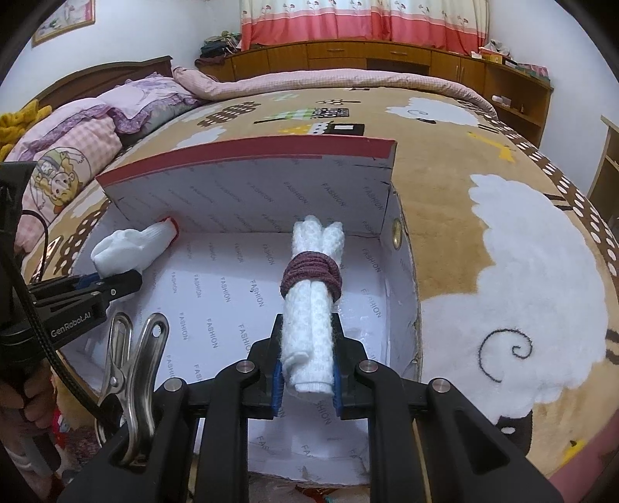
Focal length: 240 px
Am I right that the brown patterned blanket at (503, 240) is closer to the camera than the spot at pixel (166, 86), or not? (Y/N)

Y.

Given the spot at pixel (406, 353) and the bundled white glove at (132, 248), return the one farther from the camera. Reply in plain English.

Probably the bundled white glove at (132, 248).

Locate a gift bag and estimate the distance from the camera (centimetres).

This image doesn't seem to have a gift bag in it.

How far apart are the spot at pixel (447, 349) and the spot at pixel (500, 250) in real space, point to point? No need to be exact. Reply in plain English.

My estimate is 11cm.

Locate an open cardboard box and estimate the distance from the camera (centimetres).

(231, 295), 17cm

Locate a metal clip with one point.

(132, 368)

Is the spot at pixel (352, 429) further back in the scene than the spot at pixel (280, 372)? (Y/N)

Y.

